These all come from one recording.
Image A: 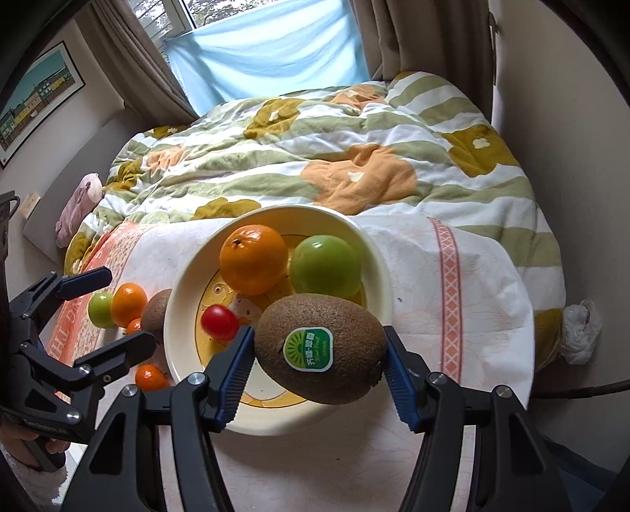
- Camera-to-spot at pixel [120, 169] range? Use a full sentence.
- Measured from the camera, the spot at pixel [120, 169] is 90.0 centimeters away.
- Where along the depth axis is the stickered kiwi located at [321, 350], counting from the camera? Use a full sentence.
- Relative to the camera, the stickered kiwi located at [321, 350] sits at a depth of 8.7 centimeters.
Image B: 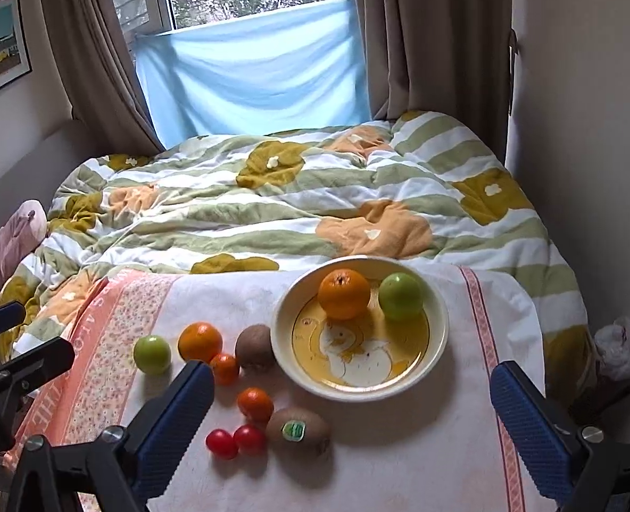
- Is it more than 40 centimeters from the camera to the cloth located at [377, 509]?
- No.
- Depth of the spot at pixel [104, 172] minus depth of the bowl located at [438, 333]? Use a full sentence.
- Compared with the bowl located at [438, 333], the spot at pixel [104, 172] is farther from the lens by 92.3 centimeters.
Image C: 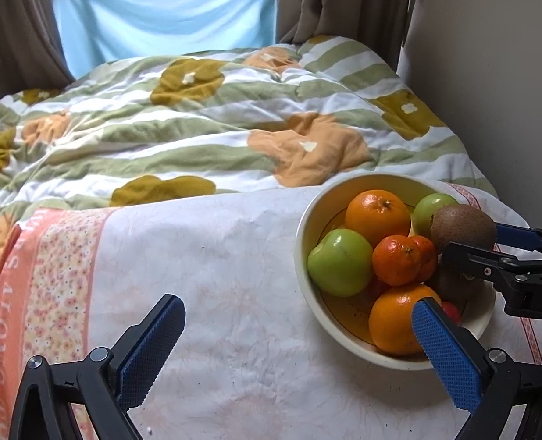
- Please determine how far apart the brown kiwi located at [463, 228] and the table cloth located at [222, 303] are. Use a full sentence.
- The brown kiwi located at [463, 228] and the table cloth located at [222, 303] sit about 21.0 centimeters from each other.
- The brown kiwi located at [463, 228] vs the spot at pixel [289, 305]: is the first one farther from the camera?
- No.
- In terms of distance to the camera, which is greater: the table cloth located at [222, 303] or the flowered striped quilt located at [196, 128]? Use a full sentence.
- Of the table cloth located at [222, 303] and the flowered striped quilt located at [196, 128], the more distant from the viewpoint is the flowered striped quilt.
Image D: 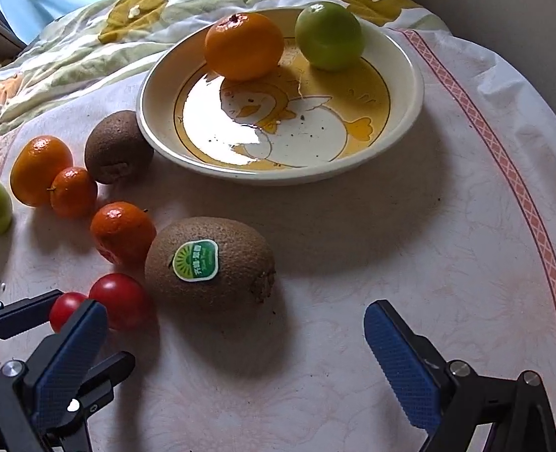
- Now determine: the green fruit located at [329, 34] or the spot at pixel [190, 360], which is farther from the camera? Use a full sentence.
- As for the green fruit located at [329, 34] and the spot at pixel [190, 360], the farther away is the green fruit located at [329, 34].
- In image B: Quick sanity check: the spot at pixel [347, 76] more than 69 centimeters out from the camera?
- Yes.
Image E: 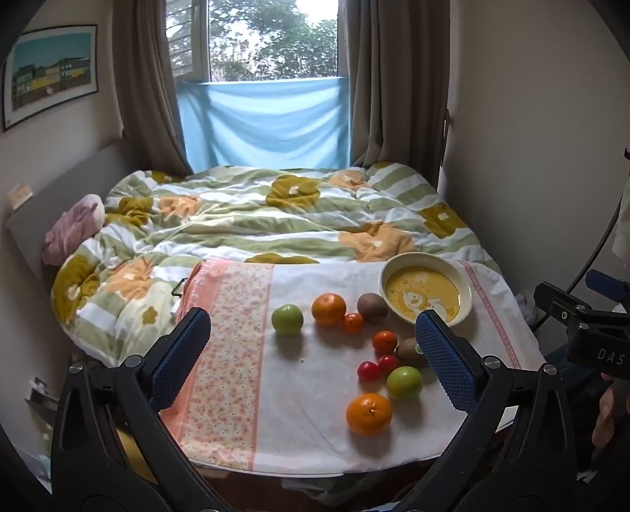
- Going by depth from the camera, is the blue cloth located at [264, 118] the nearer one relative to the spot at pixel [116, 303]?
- No.
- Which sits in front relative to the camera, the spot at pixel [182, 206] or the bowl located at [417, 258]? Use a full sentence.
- Between the spot at pixel [182, 206] and the bowl located at [417, 258], the lens is nearest to the bowl located at [417, 258].
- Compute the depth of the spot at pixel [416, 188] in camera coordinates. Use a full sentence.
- The camera is separated from the spot at pixel [416, 188] by 112.5 centimeters.
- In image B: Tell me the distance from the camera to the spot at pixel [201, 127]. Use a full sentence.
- The spot at pixel [201, 127] lies at roughly 155.2 centimeters from the camera.
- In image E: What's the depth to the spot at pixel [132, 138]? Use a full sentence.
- The spot at pixel [132, 138] sits 119.9 centimeters from the camera.
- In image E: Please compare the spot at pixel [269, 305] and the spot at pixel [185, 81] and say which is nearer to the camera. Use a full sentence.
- The spot at pixel [269, 305] and the spot at pixel [185, 81] differ in depth, and the closer of them is the spot at pixel [269, 305].
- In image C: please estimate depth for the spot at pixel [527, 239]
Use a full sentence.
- The camera sees the spot at pixel [527, 239] at a depth of 14.9 centimeters.
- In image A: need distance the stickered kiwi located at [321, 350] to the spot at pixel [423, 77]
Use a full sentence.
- The distance from the stickered kiwi located at [321, 350] to the spot at pixel [423, 77] is 96.6 centimeters.
